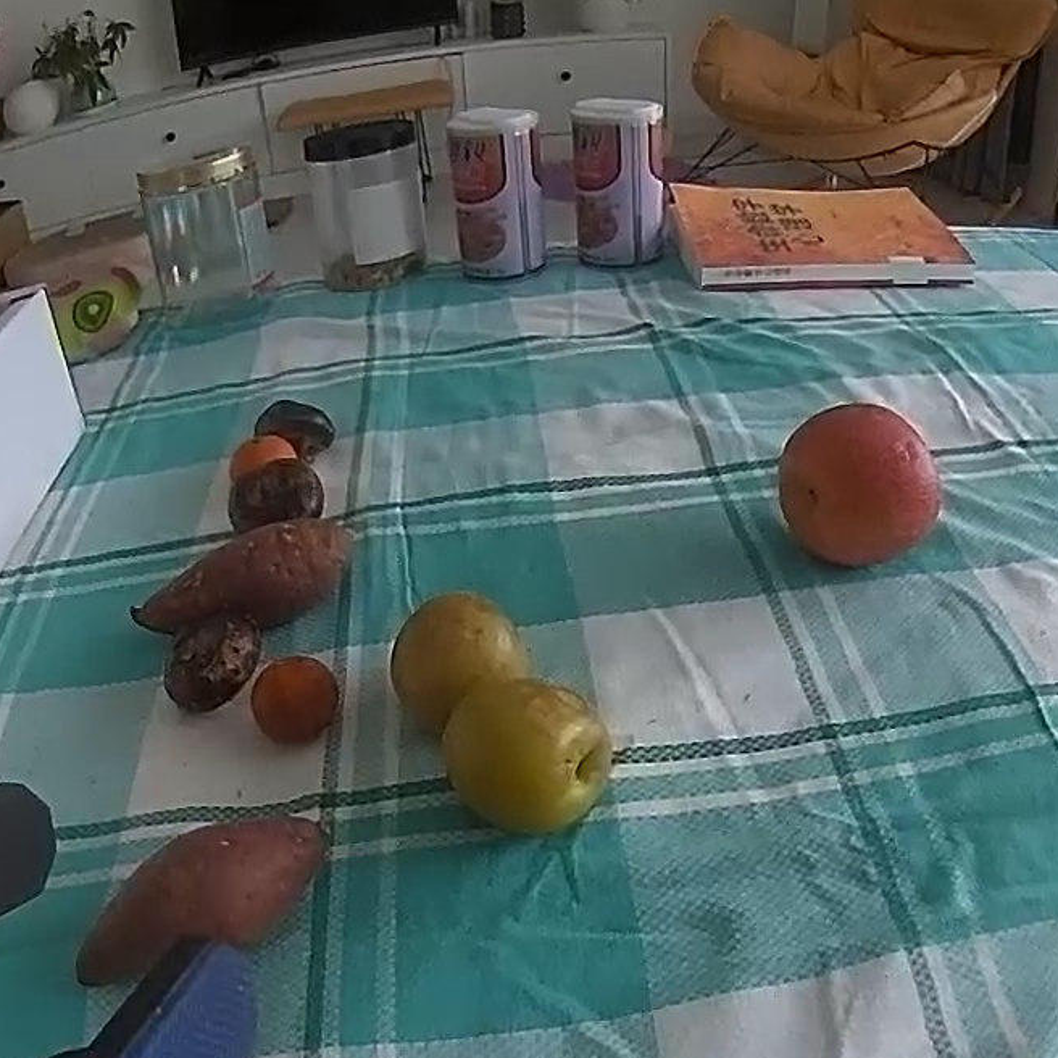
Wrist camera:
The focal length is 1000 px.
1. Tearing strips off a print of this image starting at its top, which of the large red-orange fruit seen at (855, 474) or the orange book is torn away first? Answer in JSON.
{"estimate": "the orange book"}
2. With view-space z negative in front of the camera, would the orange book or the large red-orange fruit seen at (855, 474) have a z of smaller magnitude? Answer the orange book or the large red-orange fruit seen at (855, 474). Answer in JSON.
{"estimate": "the large red-orange fruit"}
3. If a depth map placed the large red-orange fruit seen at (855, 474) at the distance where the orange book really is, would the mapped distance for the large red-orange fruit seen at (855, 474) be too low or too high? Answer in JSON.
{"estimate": "too high"}
